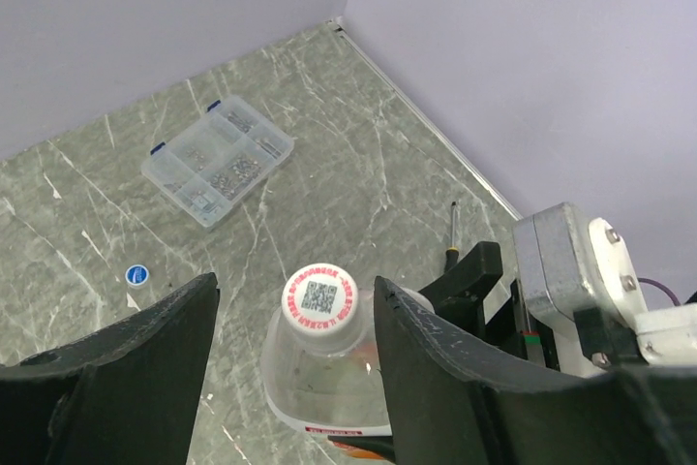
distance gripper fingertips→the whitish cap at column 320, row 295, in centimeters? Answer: 1.3 centimeters
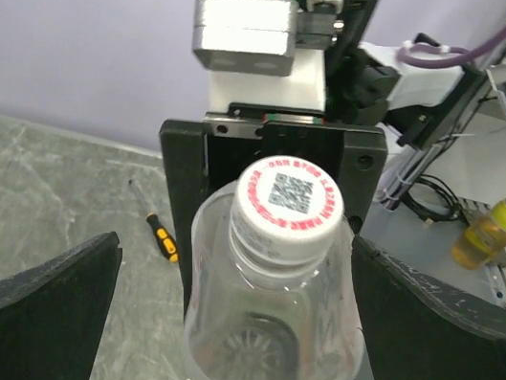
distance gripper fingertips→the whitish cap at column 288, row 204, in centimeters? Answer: 4.6 centimeters
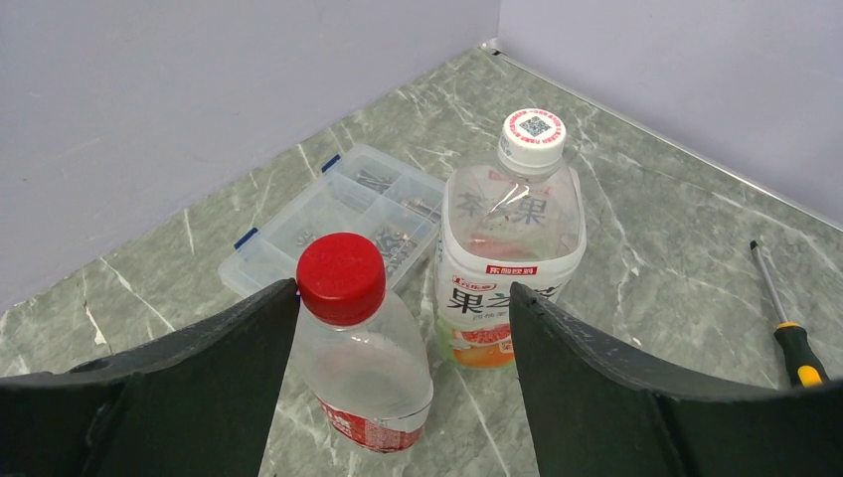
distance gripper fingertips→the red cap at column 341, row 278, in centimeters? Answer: 2.1 centimeters
